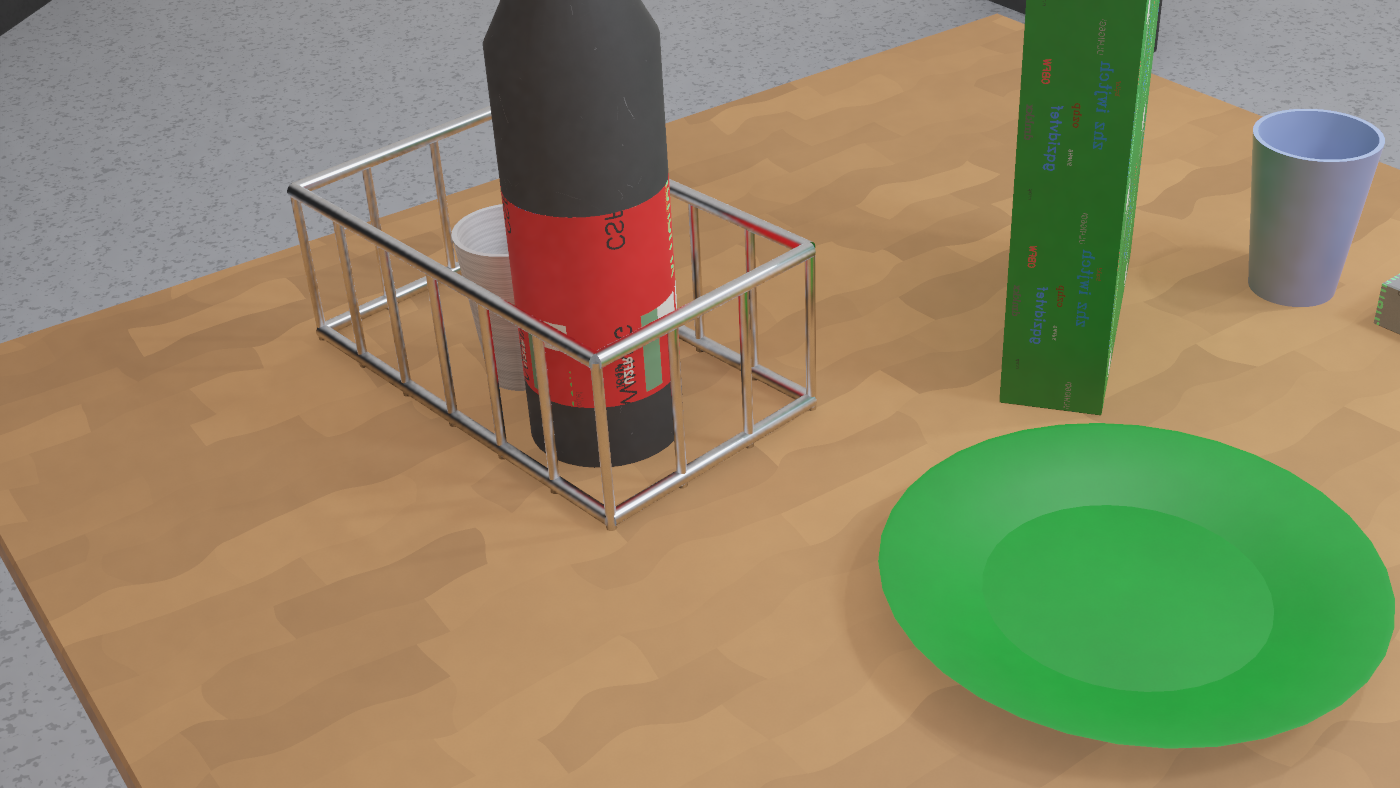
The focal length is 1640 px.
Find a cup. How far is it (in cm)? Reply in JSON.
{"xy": [1307, 201], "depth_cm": 96.4}
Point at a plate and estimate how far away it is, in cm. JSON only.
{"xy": [1136, 585], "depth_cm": 79.7}
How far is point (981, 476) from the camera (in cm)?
85.7
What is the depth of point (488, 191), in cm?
119.6
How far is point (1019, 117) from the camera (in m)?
0.841
